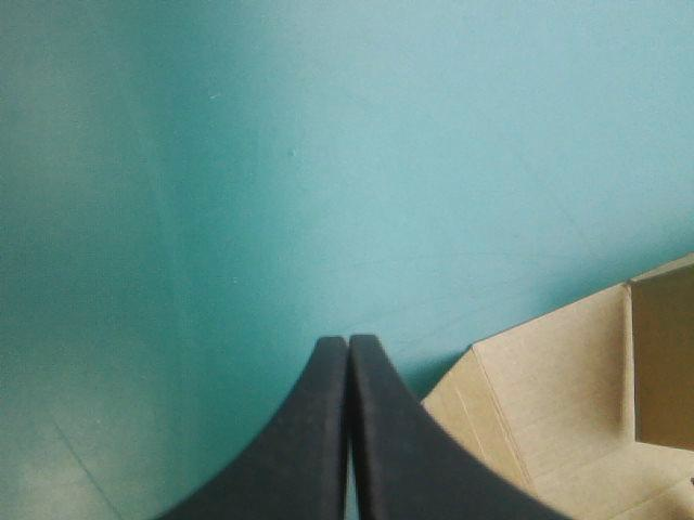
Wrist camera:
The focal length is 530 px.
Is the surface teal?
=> Yes, the surface is teal.
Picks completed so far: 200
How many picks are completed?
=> 200 picks have been completed so far.
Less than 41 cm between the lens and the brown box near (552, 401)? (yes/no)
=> yes
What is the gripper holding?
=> The gripper doesn't appear to be holding anything.
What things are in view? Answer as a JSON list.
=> ["cardboard box", "teal surface", "dark gripper fingers"]
